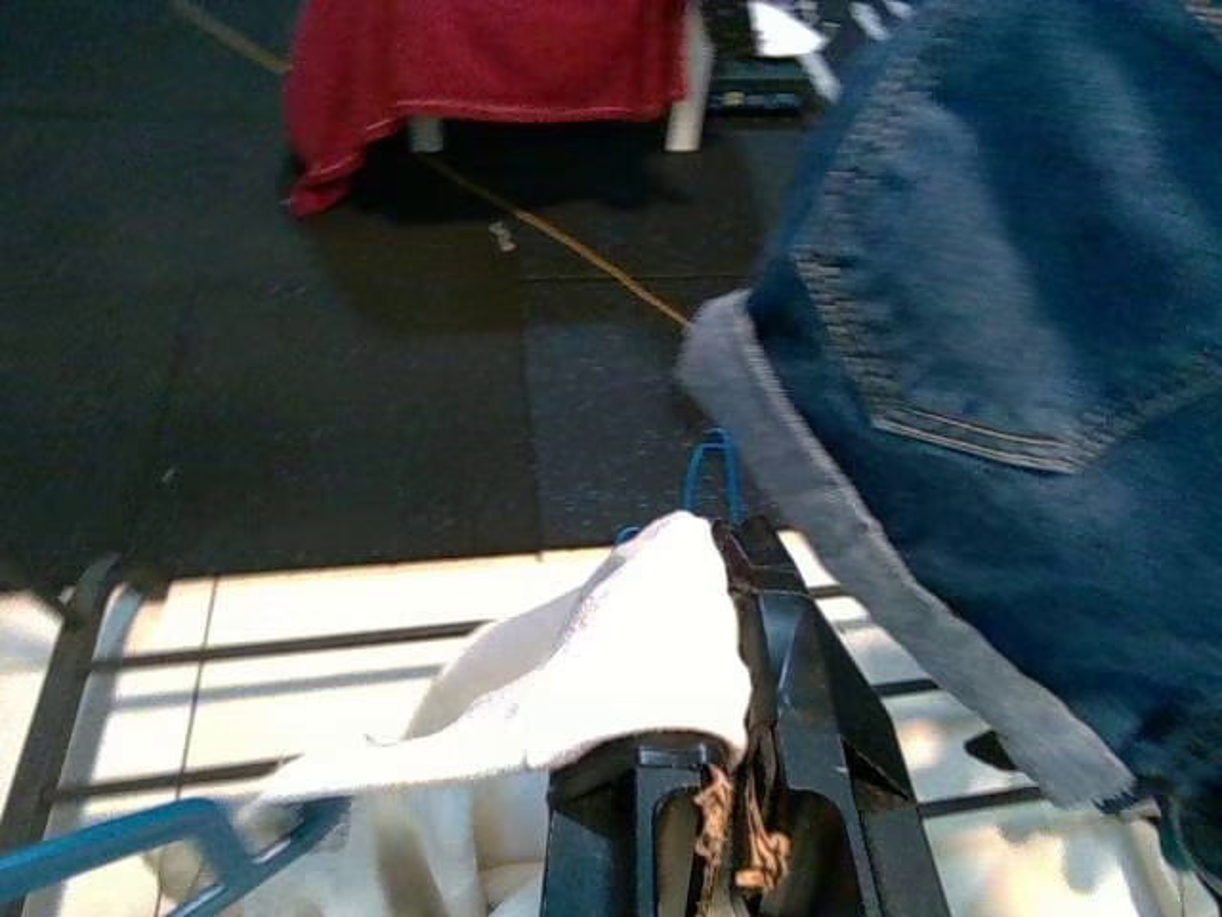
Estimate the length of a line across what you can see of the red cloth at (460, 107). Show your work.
Physical size ≈ 57.6 cm
Endpoints: (287, 107), (665, 107)
Apparent size = 665 - 287 = 378 px
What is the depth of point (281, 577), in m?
0.874
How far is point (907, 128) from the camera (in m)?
0.206
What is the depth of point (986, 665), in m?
0.246
